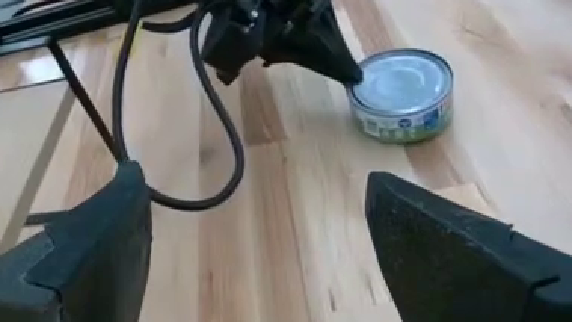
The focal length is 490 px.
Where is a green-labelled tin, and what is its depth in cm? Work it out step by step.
Location: (400, 97)
Endpoints: (349, 96), (452, 96)
Apparent size = 452 - 349 = 103 px
True size ≈ 7.9 cm
Distance from the camera = focal length × true size / apparent size = 490 × 7.9 / 103 = 37.6 cm
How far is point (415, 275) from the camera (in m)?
0.08
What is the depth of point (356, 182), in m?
0.39
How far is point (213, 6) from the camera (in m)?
0.41
